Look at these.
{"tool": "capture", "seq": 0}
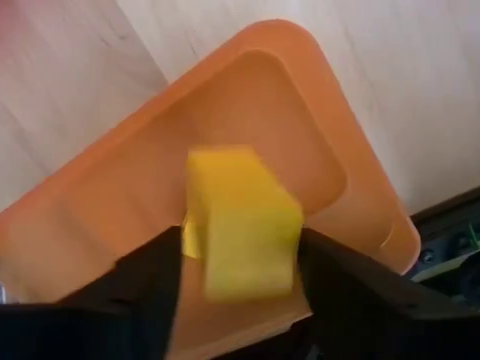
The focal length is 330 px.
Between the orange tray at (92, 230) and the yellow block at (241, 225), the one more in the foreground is the yellow block.
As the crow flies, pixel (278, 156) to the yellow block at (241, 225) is 110 millimeters.
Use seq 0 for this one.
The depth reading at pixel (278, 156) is 202 millimeters.
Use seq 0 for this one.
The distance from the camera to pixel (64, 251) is 206 millimeters.
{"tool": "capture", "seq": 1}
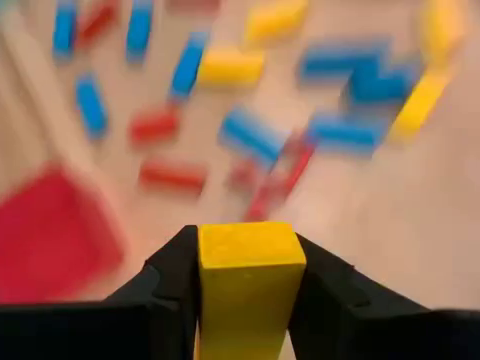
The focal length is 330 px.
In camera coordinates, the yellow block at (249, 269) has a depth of 74 millimeters.
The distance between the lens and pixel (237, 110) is 392 millimeters.
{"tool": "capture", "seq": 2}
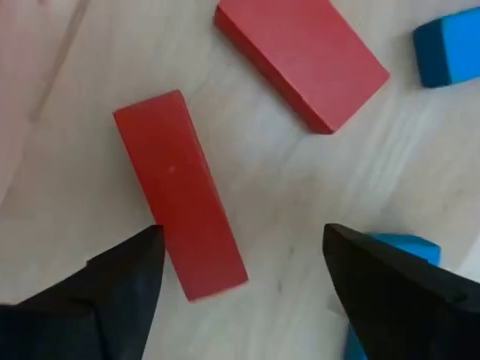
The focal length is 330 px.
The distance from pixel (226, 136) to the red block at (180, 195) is 31 millimeters.
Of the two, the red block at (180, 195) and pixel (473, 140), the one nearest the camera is the red block at (180, 195).
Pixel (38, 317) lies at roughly 39 millimeters from the camera.
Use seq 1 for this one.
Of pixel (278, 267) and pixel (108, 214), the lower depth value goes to pixel (278, 267).
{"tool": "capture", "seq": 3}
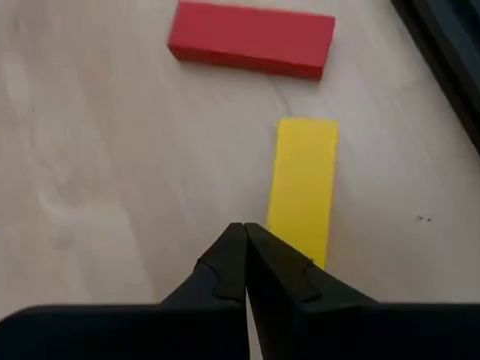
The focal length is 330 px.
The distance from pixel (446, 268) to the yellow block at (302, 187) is 69 millimeters.
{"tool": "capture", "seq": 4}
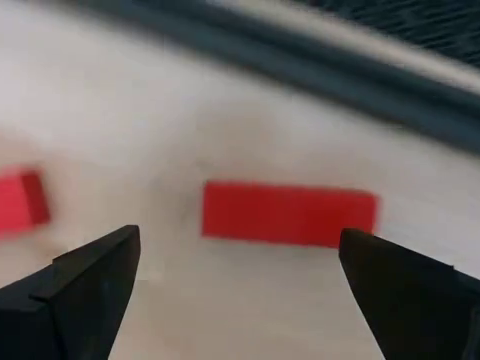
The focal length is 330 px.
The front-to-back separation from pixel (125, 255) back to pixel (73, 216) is 71 millimeters.
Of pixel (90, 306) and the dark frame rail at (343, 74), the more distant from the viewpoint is the dark frame rail at (343, 74).
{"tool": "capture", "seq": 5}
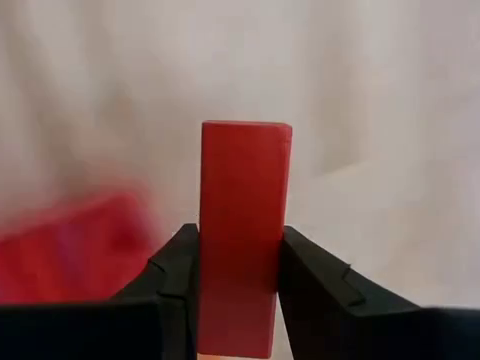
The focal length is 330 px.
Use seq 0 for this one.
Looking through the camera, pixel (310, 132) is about 196 millimeters away.
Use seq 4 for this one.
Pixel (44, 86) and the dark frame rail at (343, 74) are 137 millimeters apart.
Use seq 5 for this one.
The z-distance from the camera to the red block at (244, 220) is 93 millimeters.
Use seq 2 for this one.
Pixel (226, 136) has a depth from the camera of 126 millimeters.
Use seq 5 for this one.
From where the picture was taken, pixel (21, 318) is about 32 millimeters away.
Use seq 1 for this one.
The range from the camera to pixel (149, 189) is 383 millimeters.
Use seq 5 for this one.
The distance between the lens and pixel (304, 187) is 297 millimeters.
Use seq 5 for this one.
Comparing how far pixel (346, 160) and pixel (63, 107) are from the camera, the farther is pixel (346, 160).
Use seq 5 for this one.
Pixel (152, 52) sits 235 millimeters from the camera.
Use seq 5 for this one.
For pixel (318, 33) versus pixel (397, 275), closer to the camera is pixel (318, 33).
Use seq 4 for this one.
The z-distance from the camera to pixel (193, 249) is 162 millimeters.
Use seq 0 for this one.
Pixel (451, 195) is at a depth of 214 millimeters.
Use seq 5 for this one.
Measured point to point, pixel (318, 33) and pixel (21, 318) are 278 millimeters apart.
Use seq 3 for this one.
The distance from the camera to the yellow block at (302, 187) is 142 millimeters.
